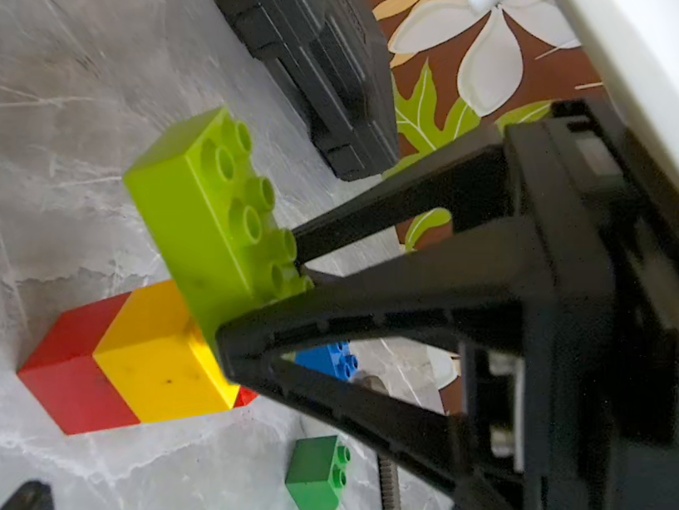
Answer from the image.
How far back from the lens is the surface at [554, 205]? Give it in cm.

About 12.2 centimetres from the camera.

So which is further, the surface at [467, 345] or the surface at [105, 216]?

I think the surface at [105, 216].

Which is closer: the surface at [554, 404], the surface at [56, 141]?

Looks like the surface at [554, 404].

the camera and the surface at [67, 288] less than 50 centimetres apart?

yes

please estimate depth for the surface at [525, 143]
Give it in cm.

14.6 centimetres from the camera.

